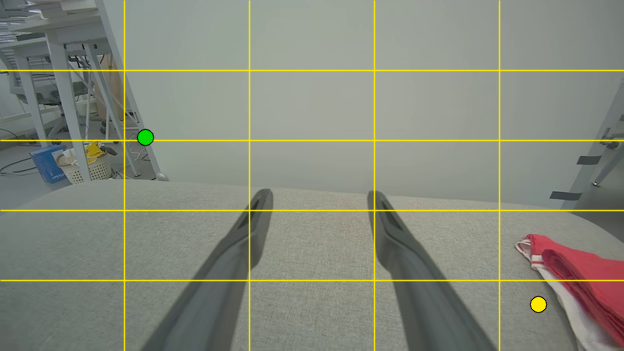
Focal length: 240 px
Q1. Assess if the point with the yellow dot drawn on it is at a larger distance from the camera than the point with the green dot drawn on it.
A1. no

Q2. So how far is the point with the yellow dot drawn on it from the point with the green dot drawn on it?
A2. roughly 0.995 m

